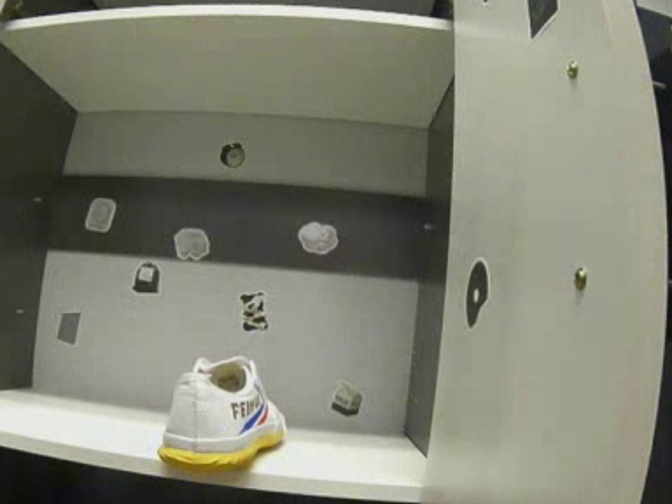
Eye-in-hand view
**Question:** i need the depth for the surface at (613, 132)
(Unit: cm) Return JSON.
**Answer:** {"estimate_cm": 18.3}

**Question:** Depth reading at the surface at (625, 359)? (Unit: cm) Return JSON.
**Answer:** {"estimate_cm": 15.6}

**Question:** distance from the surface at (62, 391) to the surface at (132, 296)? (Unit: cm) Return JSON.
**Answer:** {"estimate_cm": 17.7}

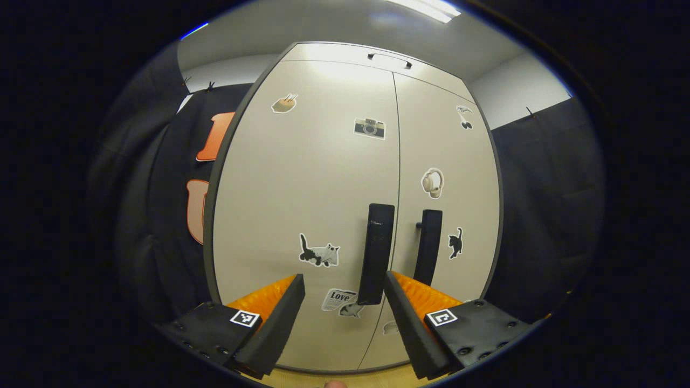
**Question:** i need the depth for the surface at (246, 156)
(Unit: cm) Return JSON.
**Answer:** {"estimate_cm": 21.9}

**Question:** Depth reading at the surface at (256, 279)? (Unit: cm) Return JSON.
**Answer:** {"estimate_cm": 19.2}

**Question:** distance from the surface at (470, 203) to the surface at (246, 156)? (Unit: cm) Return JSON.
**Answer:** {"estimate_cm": 38.9}

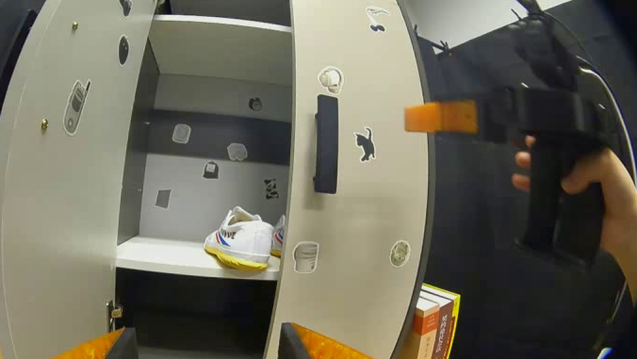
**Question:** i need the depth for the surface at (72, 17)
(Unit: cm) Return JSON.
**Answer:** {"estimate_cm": 14.6}

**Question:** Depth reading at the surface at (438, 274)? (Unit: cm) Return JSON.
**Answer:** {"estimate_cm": 116.0}

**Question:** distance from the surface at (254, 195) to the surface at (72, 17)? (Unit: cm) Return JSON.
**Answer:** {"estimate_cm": 59.0}

